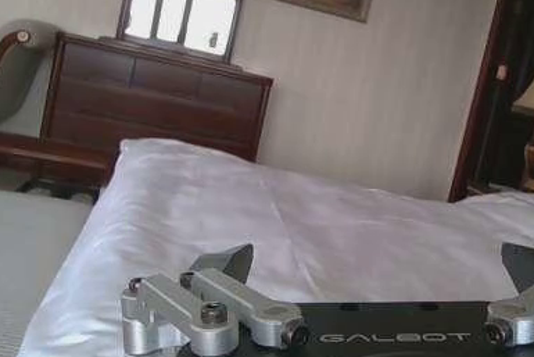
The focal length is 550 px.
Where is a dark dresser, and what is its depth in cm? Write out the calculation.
Location: (114, 90)
Edges: (51, 82), (261, 126)
Size in pixels = sqrt((261 - 51)^2 + (126 - 82)^2) = 215 px
True size ≈ 114.3 cm
Distance = focal length * true size / size in pixels = 550 * 114.3 / 215 = 292.4 cm
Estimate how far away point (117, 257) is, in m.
0.78
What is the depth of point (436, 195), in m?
4.17
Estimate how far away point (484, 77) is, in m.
4.02
